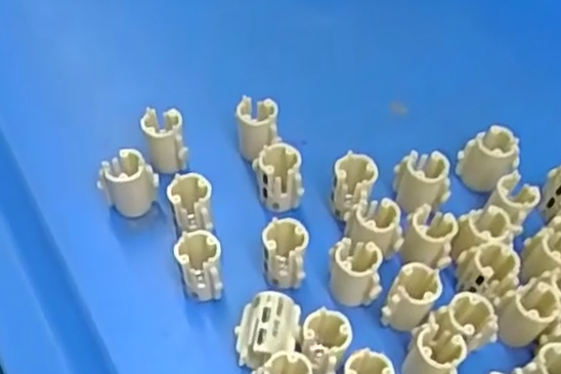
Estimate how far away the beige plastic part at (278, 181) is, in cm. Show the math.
Opposite edges: (278, 141), (278, 213)
True size ≈ 2.5 cm
Size in the image = 213 − 141 = 72 px
Focal length ≈ 760 px
Depth = focal length × true size ÷ size in the image = 760 × 2.5 ÷ 72 = 26.4 cm
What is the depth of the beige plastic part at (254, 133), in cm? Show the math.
Opposite edges: (248, 96), (251, 162)
True size ≈ 2.4 cm
Size in the image = √((251 − 248)² + (162 − 96)²) = 66 px
Depth = focal length × true size ÷ size in the image = 760 × 2.4 ÷ 66 = 27.6 cm
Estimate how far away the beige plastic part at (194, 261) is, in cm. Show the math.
Opposite edges: (197, 230), (197, 300)
True size ≈ 2.3 cm
Size in the image = 300 − 230 = 70 px
Depth = focal length × true size ÷ size in the image = 760 × 2.3 ÷ 70 = 25.0 cm
